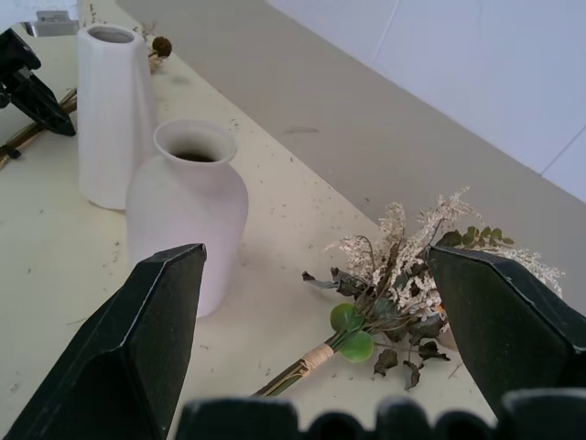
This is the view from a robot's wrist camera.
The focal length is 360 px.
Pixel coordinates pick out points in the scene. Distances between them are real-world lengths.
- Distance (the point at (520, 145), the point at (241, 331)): 60.9 cm
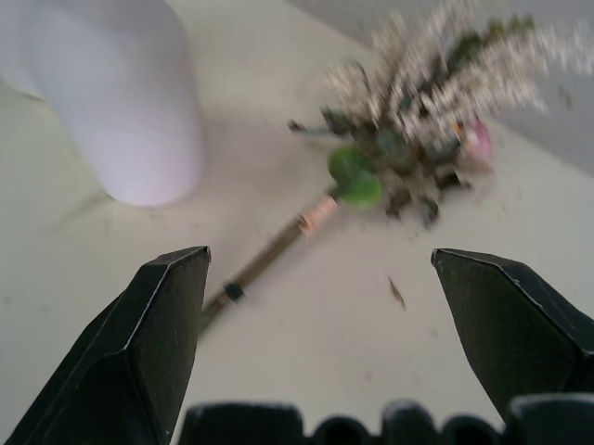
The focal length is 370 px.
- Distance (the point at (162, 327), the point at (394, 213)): 20.7 cm
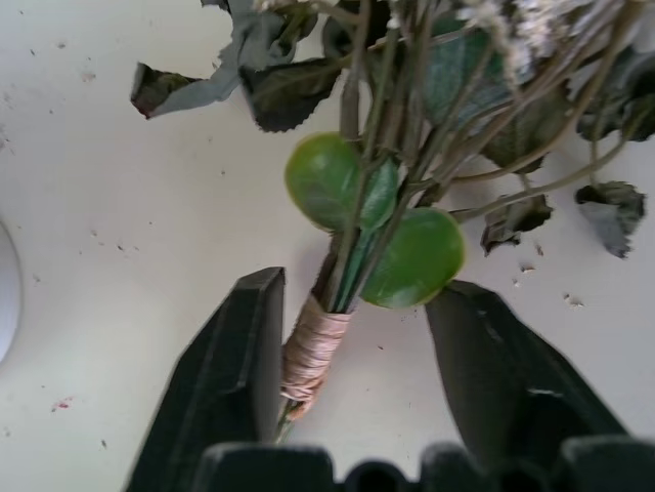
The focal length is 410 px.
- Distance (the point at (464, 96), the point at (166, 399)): 7.4 cm
